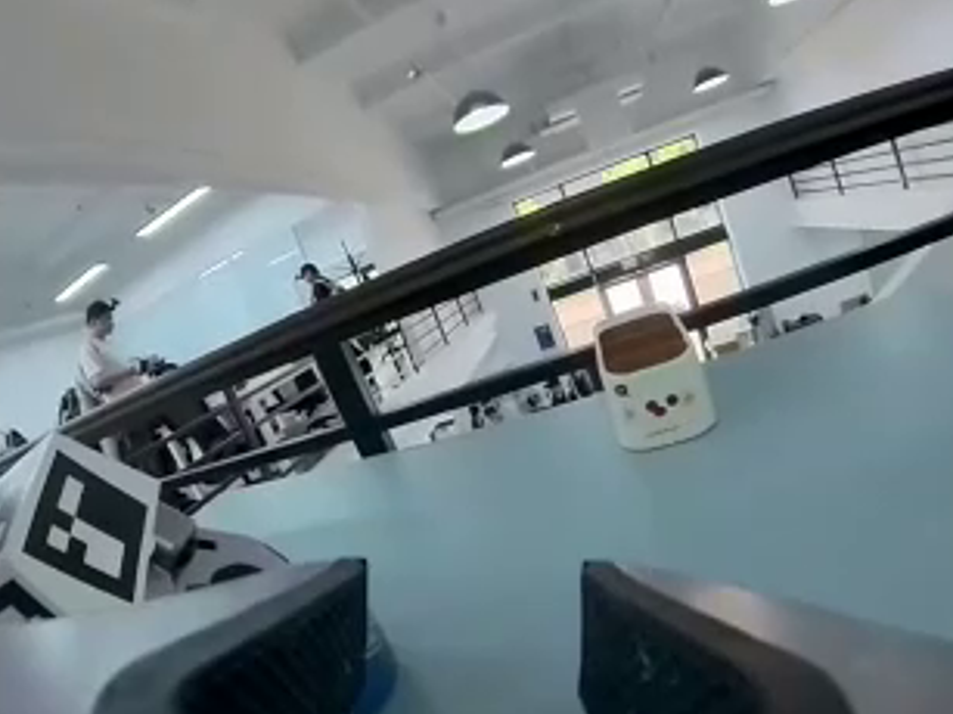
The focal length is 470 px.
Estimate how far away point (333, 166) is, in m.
4.759
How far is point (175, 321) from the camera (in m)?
5.317
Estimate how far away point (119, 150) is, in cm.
237.0
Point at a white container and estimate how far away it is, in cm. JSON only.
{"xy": [650, 380], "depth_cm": 42.1}
